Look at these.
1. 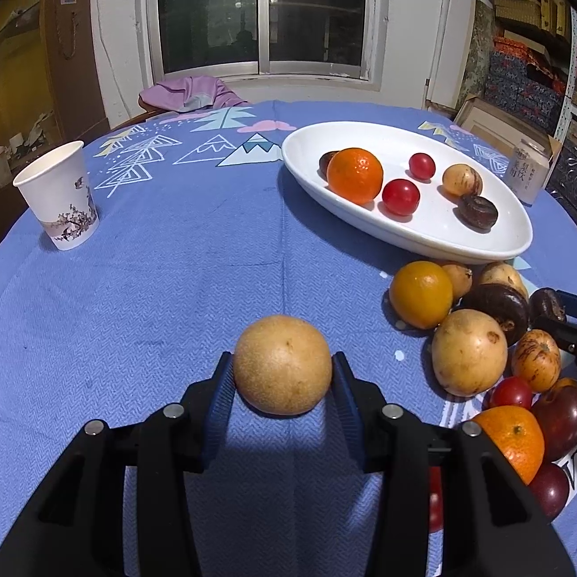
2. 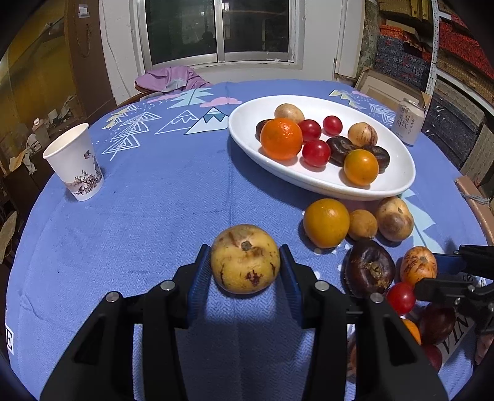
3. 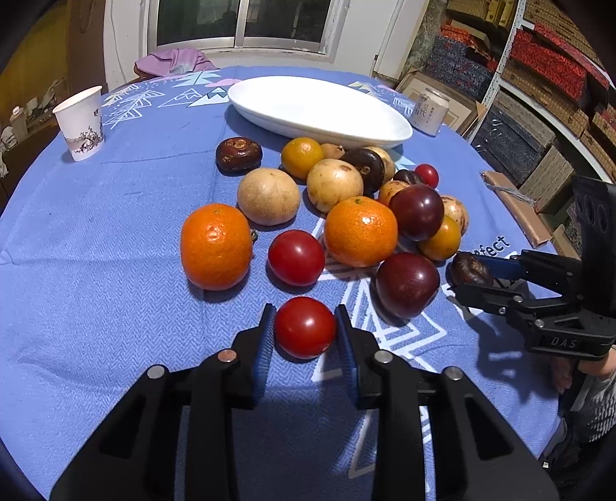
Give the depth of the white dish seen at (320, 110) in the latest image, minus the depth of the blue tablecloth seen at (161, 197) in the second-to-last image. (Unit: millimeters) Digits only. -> 127
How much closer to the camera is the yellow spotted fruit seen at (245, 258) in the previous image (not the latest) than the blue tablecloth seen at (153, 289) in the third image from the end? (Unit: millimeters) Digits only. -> 63
